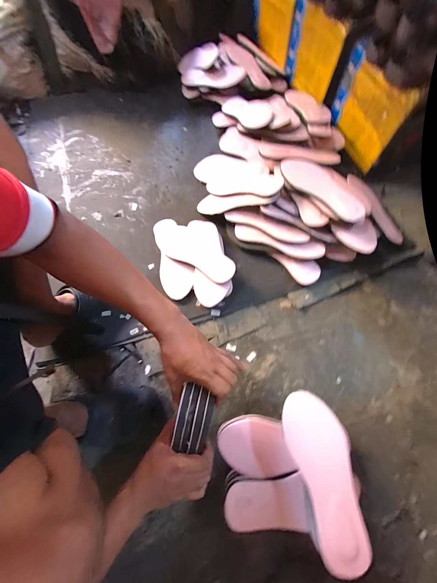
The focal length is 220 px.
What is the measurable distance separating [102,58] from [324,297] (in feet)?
3.966

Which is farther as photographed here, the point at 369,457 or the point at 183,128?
the point at 183,128

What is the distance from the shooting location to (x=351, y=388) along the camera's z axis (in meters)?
0.519

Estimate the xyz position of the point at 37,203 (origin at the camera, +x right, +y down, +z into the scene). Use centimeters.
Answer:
(-22.1, -10.7, 26.2)

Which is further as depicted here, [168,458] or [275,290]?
[275,290]

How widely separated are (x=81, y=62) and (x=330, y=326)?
4.361 feet

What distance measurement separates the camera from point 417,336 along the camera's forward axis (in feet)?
1.814

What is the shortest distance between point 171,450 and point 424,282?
736mm

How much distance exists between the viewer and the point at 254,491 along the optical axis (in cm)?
40.1

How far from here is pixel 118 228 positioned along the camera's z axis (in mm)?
669

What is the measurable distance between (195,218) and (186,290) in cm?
24.1

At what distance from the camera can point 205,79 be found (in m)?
0.799

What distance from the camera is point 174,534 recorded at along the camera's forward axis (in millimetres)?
428

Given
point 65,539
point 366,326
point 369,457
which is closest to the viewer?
point 65,539

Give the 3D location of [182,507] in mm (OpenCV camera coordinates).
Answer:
(-76, 450, 448)

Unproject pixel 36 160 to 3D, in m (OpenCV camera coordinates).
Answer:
(-0.658, -0.472, 0.778)

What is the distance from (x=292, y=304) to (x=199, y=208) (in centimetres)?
39.3

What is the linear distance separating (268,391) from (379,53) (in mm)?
869

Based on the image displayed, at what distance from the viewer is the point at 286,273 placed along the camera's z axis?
0.604 m

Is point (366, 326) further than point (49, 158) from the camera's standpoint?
No

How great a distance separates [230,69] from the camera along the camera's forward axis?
795mm

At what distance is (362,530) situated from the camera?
341mm

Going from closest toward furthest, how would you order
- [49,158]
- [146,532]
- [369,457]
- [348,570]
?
[348,570]
[146,532]
[369,457]
[49,158]
